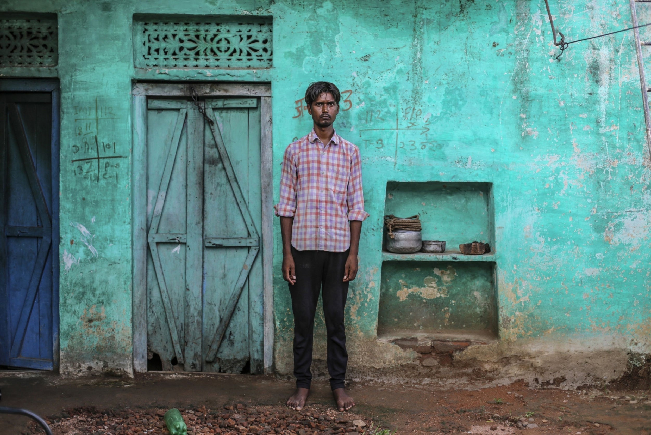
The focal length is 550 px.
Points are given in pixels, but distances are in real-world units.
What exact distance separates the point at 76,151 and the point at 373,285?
8.05ft

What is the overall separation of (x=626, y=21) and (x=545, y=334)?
94.3 inches

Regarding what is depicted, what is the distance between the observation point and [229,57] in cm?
420

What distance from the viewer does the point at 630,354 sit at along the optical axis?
4.20 metres

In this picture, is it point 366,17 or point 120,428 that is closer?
point 120,428

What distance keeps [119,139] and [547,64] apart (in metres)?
3.24

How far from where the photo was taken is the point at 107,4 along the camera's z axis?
4.11m

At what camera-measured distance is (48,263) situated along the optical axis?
4.39 meters

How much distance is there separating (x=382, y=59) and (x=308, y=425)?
262cm

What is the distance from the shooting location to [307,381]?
3.82m

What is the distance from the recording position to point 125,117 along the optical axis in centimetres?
415

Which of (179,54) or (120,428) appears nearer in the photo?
(120,428)

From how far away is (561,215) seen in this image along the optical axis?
13.6ft

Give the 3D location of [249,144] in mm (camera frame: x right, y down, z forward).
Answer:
(-592, -565, 4309)

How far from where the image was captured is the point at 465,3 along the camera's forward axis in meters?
4.13

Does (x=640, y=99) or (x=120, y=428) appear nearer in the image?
(x=120, y=428)

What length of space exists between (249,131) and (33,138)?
1702 millimetres

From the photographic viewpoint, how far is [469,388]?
163 inches

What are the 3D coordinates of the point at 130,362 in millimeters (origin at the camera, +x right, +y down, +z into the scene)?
(-1488, 1107, 4238)

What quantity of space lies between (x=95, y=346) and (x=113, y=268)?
24.2 inches

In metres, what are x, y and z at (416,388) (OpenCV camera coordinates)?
(0.68, 1.27, 4.15)
